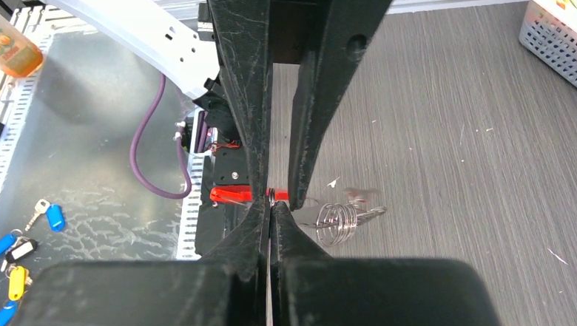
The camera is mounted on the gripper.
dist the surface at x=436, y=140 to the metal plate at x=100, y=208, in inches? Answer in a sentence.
The vector from the surface at x=436, y=140 to the metal plate at x=100, y=208 has a length of 20.8 inches.

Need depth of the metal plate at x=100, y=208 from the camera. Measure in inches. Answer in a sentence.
The photo places the metal plate at x=100, y=208 at a depth of 19.5 inches.

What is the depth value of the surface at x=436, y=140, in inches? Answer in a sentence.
The surface at x=436, y=140 lies at roughly 19.0 inches from the camera.

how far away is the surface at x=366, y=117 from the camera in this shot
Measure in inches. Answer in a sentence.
In this image, the depth of the surface at x=366, y=117 is roughly 20.1 inches.

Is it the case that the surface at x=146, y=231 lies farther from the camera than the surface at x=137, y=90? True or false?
False.

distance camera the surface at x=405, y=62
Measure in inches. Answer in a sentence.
The camera's distance to the surface at x=405, y=62 comes out to 21.4 inches.

